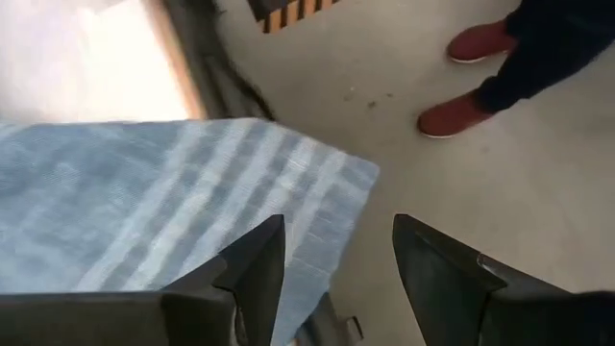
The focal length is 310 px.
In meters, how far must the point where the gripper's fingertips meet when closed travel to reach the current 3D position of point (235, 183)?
0.061

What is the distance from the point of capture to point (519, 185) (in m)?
0.771

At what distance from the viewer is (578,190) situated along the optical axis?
760 mm

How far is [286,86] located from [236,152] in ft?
2.466

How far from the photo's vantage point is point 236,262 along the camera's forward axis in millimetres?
70

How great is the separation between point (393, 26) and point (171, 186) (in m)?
0.900

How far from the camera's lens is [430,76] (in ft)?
2.751

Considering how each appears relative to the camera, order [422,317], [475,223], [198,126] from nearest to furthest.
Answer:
[422,317] → [198,126] → [475,223]

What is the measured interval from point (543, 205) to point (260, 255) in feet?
2.971

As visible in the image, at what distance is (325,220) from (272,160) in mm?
38

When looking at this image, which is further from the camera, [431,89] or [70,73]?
[431,89]

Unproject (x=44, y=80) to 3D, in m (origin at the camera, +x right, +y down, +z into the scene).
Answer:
(-0.140, -0.051, 0.162)

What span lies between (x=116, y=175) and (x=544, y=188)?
36.06 inches

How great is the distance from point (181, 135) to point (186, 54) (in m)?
0.046

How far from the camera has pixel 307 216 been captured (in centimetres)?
15.0

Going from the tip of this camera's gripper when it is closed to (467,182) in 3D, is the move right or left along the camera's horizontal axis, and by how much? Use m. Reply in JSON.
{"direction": "right", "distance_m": 0.385}

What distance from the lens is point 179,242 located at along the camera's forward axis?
14.9cm

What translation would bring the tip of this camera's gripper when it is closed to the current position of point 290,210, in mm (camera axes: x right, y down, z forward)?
(-19, -3, 38)

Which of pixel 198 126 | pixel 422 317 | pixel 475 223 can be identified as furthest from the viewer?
pixel 475 223

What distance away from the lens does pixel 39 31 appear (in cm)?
16.5

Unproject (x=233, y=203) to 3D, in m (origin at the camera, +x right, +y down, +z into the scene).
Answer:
(-0.036, 0.013, 0.147)

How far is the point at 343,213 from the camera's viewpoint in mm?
154

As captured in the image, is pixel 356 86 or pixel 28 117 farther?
pixel 356 86

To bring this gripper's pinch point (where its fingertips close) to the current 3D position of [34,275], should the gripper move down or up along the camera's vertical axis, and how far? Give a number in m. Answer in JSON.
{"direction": "down", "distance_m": 0.028}

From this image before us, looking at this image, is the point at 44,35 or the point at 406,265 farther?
the point at 44,35

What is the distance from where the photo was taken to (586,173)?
765 mm

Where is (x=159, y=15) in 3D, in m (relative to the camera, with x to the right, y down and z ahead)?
(-0.080, -0.084, 0.162)
